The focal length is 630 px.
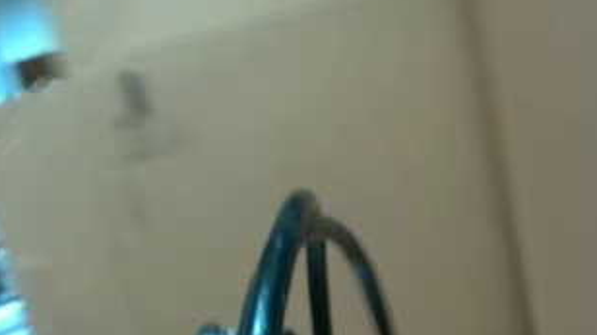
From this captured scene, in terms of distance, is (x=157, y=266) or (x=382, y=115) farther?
(x=382, y=115)

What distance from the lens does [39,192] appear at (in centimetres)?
86.3

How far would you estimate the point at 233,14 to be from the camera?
0.919 metres

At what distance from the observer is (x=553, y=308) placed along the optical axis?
3.311ft

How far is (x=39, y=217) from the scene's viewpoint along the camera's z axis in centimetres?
86.8

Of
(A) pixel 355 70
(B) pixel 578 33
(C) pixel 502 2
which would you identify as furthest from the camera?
(A) pixel 355 70

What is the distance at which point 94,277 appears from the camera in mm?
904

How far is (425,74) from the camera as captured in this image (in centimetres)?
103.0

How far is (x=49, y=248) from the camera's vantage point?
878mm

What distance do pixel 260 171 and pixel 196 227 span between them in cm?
12.8

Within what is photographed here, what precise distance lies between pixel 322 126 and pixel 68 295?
0.452m

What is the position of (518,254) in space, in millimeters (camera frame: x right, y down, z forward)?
(381, 150, 1126)

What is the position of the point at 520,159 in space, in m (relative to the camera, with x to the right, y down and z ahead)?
(0.339, -0.013, 0.984)

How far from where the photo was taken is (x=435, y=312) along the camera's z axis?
3.602 ft

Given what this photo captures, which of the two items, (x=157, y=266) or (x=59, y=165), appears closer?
(x=59, y=165)

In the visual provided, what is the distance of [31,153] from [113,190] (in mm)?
123

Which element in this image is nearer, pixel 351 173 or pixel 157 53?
pixel 157 53

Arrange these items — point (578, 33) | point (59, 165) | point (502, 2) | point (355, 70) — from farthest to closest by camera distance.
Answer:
1. point (355, 70)
2. point (502, 2)
3. point (59, 165)
4. point (578, 33)

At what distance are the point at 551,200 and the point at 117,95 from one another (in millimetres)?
645

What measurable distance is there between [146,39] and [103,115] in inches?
4.87

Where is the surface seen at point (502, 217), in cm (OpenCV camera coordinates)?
(34.8, 8.4, 110.3)

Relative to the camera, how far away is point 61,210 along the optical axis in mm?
875

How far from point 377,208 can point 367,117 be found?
0.149 meters
